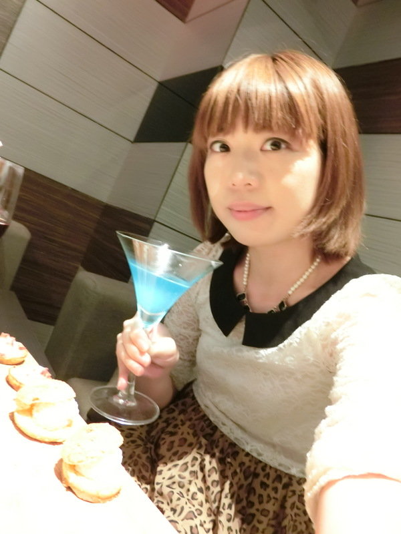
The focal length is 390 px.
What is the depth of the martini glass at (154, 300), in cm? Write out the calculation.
Endpoints: (167, 244), (113, 422)
Physical span ≈ 20.0 cm
Span in pixels = √((167 − 113)² + (422 − 244)²) = 186 px
Depth = focal length × physical span ÷ span in pixels = 390 × 20.0 ÷ 186 = 41.9 cm
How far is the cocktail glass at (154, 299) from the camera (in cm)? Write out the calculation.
Endpoints: (170, 245), (110, 421)
Physical span ≈ 19.9 cm
Span in pixels = √((170 − 110)² + (421 − 245)²) = 186 px
Depth = focal length × physical span ÷ span in pixels = 390 × 19.9 ÷ 186 = 41.7 cm
